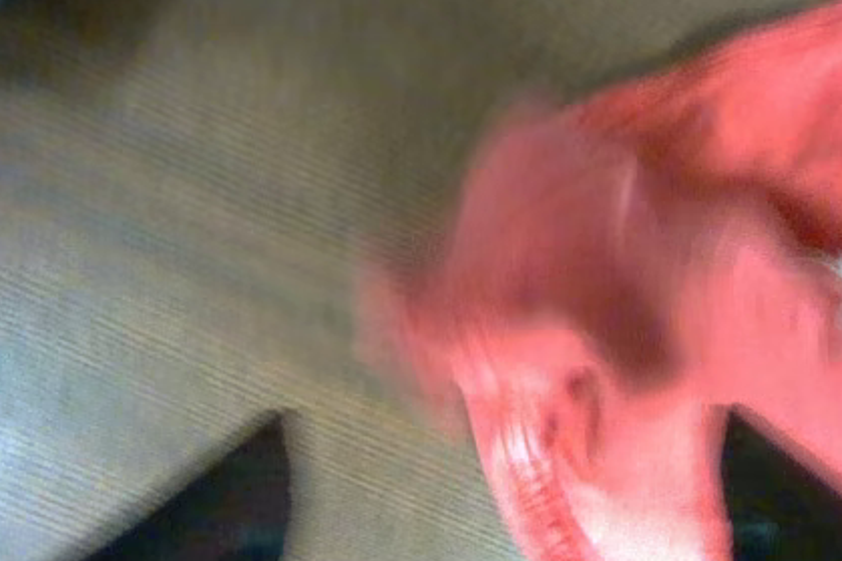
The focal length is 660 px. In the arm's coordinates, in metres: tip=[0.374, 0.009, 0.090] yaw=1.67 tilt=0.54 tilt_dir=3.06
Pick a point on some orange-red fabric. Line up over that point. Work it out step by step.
Orange-red fabric: pixel (814, 238)
Where the gripper would land: (474, 355)
Gap right in the image: about 0.103 m
Gap up in the image: about 0.035 m
Image right, in the arm's axes = (cos(yaw), sin(yaw)) = (cos(1.67), sin(1.67)) = (-0.099, 0.995)
Image up, in the arm's axes = (-sin(yaw), cos(yaw)) = (-0.995, -0.099)
Move = gap right * image right + gap up * image up = 0.103 * (-0.099, 0.995) + 0.035 * (-0.995, -0.099) = (-0.045, 0.099) m
Target = tip + move = (0.374, 0.009) + (-0.045, 0.099) = (0.329, 0.108) m
Length of the move = sqrt((-0.045)^2 + 0.099^2) = 0.109 m
Lined up before the move (within 0.02 m)? 0.109 >= 0.02, so no
